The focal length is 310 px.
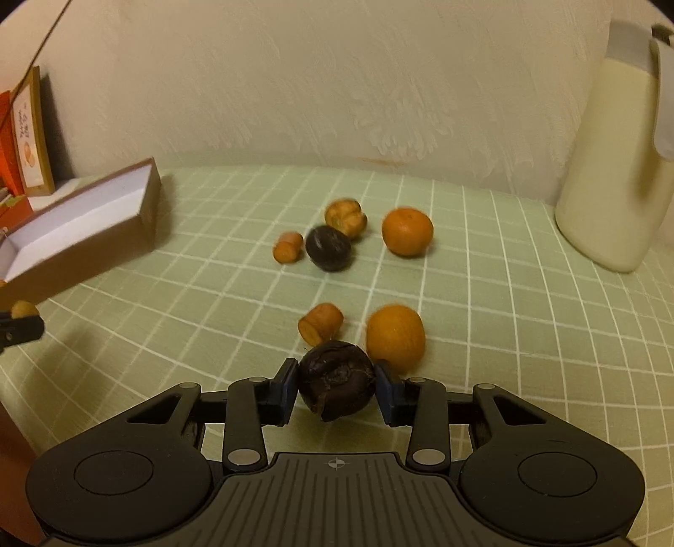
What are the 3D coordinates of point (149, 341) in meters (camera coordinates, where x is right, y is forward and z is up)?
(-0.142, 0.213, -0.038)

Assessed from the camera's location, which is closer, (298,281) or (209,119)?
(298,281)

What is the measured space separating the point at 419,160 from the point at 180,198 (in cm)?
32.6

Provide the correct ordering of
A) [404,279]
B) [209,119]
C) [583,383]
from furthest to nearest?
[209,119] > [404,279] > [583,383]

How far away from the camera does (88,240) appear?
0.246m

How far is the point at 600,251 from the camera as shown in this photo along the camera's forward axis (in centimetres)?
24.2

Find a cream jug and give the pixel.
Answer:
[611, 168]

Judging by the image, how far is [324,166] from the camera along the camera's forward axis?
433mm

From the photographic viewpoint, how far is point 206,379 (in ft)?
0.627

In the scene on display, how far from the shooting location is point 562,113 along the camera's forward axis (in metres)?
0.267

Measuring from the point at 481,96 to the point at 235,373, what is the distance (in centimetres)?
39.4

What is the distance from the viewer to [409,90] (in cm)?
32.4

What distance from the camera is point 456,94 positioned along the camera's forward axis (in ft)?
1.009

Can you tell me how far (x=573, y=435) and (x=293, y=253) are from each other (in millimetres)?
236

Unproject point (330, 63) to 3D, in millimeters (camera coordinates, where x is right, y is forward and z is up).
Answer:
(-4, 324, 291)

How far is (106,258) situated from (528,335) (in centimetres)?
39.7

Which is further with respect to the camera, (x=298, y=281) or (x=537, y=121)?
(x=537, y=121)

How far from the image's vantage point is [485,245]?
0.910 ft
